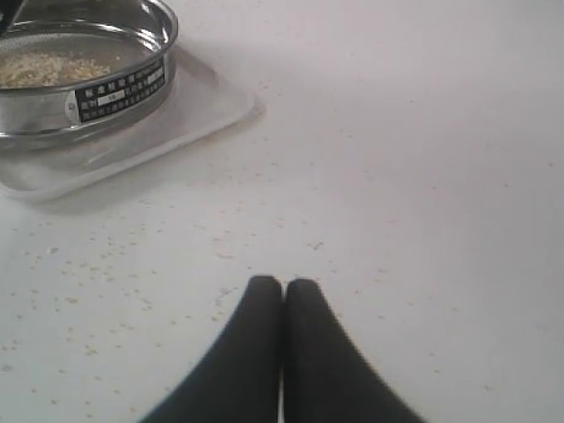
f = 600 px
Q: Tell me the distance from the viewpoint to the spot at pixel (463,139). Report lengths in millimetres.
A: 442
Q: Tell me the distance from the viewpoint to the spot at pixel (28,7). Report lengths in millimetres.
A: 529
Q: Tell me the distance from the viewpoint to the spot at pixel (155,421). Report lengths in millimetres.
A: 71
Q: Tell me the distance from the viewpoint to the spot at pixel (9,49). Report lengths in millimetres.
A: 516
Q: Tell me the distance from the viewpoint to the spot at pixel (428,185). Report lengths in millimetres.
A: 401
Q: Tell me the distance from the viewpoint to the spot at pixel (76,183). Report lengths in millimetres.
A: 396
